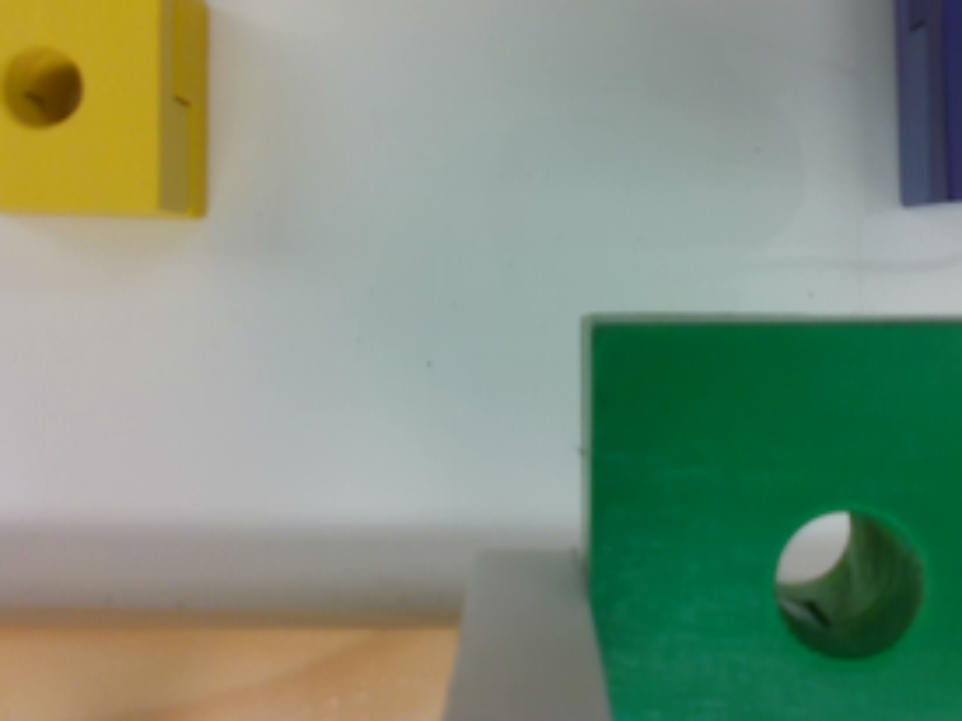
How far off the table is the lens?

The camera is at 24.6 cm.

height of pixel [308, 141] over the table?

It's 0.0 cm up.

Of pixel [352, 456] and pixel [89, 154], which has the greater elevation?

Pixel [89, 154] is higher.

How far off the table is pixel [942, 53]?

It's 2.6 cm up.

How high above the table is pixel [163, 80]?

It's 2.4 cm up.

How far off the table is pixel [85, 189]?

It's 2.7 cm up.

